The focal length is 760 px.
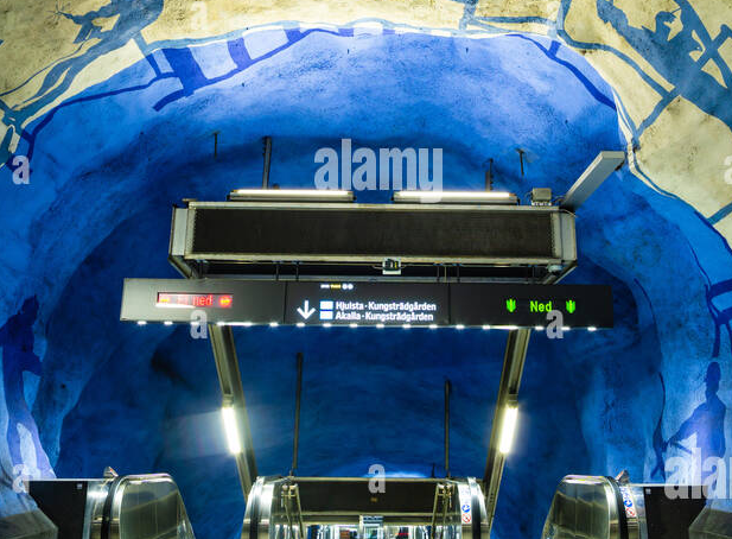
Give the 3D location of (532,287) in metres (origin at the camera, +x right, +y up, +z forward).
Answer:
(1.67, -0.17, 7.62)

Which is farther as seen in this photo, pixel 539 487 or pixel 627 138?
pixel 539 487

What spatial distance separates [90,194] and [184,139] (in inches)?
58.8

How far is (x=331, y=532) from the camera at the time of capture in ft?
40.9

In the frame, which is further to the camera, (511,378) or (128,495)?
(511,378)

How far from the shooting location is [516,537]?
1724 cm

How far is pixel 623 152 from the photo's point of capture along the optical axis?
6.94 m

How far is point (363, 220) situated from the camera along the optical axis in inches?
324

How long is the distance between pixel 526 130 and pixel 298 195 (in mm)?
3609

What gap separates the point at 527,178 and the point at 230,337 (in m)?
4.93

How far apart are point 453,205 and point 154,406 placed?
8.88 meters

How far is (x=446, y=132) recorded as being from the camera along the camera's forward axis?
1083 centimetres

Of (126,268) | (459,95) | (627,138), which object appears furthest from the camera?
(126,268)

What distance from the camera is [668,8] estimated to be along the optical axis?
5.04m

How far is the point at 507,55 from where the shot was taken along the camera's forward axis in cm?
864

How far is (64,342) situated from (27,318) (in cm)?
324

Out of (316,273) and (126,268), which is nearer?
(316,273)

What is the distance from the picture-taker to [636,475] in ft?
35.5

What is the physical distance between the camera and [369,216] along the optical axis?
823 cm

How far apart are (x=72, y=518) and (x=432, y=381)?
33.8 ft

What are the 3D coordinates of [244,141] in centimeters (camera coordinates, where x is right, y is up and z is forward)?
(-175, 186, 1098)

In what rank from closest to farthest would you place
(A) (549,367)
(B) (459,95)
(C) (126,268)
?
(B) (459,95)
(C) (126,268)
(A) (549,367)

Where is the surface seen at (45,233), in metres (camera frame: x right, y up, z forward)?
(-3.55, 0.42, 8.50)
